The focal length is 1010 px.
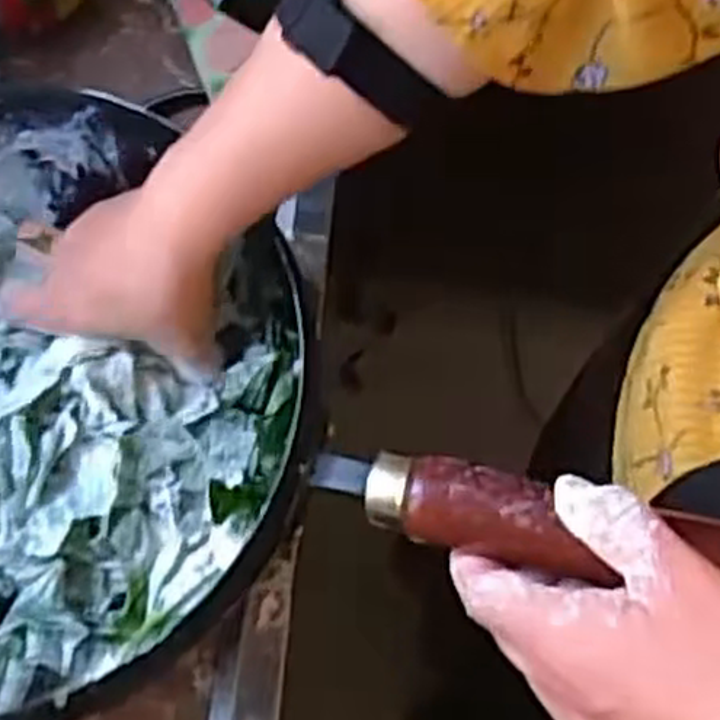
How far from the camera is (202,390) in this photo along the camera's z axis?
479 mm

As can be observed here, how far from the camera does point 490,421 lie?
1365mm

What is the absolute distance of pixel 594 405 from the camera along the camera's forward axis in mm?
886

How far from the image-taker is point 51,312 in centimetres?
45.3

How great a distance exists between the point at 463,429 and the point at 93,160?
916 mm

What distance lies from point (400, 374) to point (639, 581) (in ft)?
3.344

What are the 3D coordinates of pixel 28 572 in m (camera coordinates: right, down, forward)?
(-0.140, 0.088, 0.436)

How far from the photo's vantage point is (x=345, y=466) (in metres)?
0.396

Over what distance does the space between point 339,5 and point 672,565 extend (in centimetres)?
20.8

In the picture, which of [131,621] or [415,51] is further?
[131,621]

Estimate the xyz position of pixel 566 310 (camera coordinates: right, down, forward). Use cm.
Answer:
(26.0, -6.8, 133.0)

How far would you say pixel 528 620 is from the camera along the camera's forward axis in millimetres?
345

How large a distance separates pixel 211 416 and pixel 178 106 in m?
0.200

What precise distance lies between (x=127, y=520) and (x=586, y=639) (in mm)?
202

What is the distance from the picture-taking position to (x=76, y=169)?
51.5 centimetres

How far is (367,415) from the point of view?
134.8 cm

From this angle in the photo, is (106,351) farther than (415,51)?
Yes

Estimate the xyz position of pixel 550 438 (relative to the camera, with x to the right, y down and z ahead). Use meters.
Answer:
(0.157, 0.061, 0.890)

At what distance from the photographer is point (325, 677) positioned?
1.212 metres

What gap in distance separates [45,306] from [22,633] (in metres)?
0.137
